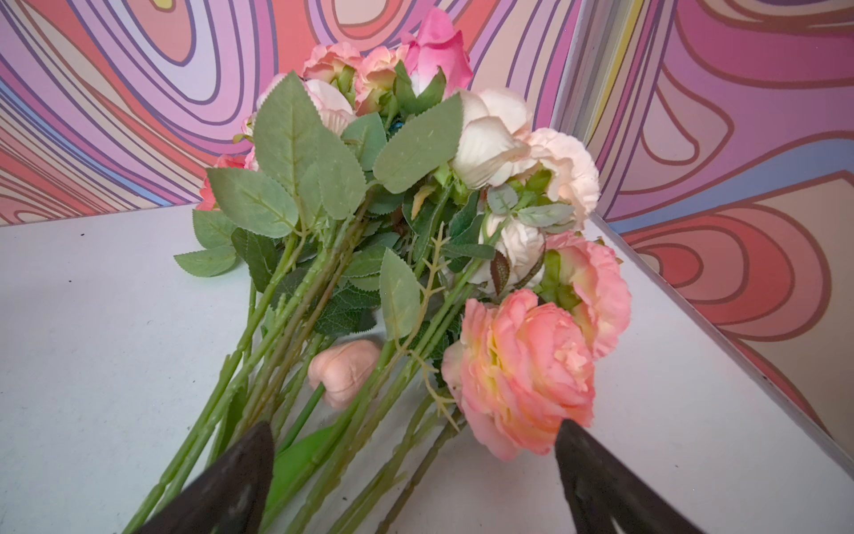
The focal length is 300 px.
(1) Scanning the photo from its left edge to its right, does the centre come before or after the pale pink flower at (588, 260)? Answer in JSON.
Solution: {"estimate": "before"}
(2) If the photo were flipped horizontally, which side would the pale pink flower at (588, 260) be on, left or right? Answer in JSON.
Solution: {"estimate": "left"}
